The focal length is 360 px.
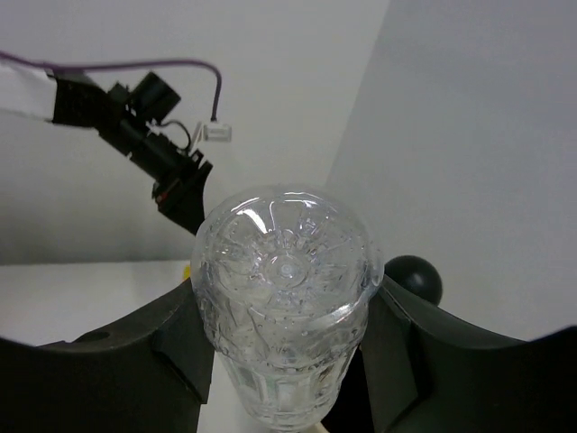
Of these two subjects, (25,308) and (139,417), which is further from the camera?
(25,308)

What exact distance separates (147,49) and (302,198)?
702mm

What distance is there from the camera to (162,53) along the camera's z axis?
2.290 feet

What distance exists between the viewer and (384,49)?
2.698ft

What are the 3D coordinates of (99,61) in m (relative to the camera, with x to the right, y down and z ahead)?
(-0.371, -0.302, 0.666)

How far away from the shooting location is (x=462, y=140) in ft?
2.07

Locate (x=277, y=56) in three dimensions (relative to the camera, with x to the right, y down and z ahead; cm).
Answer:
(-4.0, -36.6, 78.7)

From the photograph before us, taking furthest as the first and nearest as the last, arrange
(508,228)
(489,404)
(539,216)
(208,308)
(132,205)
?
(132,205), (508,228), (539,216), (208,308), (489,404)

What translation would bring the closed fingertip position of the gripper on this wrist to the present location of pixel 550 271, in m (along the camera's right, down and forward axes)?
(0.367, 0.052, 0.352)

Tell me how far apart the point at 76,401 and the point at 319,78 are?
0.89m

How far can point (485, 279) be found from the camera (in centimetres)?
58.5

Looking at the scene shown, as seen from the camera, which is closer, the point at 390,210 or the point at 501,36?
the point at 501,36

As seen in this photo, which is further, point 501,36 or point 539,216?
point 501,36

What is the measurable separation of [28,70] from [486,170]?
0.65 m

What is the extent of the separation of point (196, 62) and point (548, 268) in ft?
2.38

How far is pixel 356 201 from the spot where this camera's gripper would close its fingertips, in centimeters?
76.4

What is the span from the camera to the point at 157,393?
7.5cm

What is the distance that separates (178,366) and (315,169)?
0.92 m

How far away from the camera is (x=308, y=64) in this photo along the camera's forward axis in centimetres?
82.3

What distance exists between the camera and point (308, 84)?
33.43 inches

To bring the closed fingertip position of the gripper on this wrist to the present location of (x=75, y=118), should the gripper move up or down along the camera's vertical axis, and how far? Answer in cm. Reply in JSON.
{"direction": "up", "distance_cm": 14.6}

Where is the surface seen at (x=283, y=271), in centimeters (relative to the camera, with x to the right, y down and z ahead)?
(-0.4, 1.6, 11.4)

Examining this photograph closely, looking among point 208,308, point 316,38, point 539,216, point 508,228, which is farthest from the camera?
point 316,38

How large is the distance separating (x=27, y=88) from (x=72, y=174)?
431mm

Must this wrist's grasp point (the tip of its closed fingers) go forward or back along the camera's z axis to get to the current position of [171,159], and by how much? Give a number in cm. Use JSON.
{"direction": "forward", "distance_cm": 35.9}

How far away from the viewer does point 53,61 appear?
634mm

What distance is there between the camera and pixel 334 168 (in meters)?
0.98
